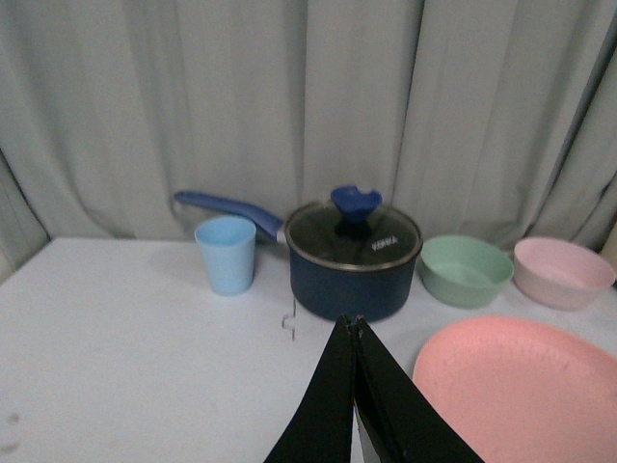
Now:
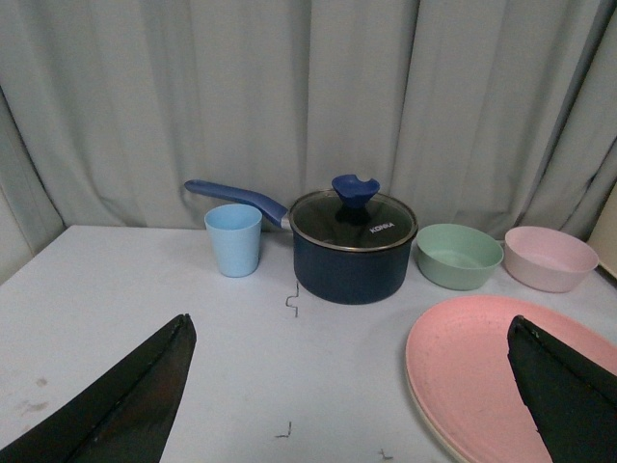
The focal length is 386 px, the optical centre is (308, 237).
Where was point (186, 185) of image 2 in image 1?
[176, 196]
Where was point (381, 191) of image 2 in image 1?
[383, 202]
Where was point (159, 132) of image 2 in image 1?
[146, 140]
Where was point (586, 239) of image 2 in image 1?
[599, 250]
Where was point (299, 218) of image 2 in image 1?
[295, 233]
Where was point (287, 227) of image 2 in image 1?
[283, 241]
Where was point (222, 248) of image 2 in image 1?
[213, 265]
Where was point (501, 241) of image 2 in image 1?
[510, 253]
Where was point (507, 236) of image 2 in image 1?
[516, 249]
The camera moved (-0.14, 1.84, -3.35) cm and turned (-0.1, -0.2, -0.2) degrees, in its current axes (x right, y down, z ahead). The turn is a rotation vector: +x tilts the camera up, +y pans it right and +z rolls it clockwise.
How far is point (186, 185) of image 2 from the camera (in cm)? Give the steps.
Same point in image 1: (176, 196)
Lens distortion: small
Without the rotation = (176, 196) rotated by (0.1, 0.2, 0.2) degrees = (178, 195)
Disparity in y = 195 − 185 = 10 px
Pixels from centre = 195 − 237 = -42 px
Depth = (focal length × move down − pixels from centre × move ahead) / disparity = (386 × 1.84 − (-42) × (-3.35)) / 10 = (710.24 − 140.7) / 10 = 569.54 / 10 = 57.0 cm
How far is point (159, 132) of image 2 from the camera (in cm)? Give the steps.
Same point in image 1: (146, 140)
Lens distortion: small
Without the rotation = (146, 140) rotated by (0.1, 0.2, 0.2) degrees = (148, 139)
Disparity in x = 148 − 159 = -11 px
Pixels from centre = 148 − 308 = -160 px
Depth = (focal length × move right − pixels from centre × move ahead) / disparity = (386 × (-0.14) − (-160) × (-3.35)) / (-11) = (-54.04 − 536) / (-11) = -590.04 / (-11) = 53.6 cm
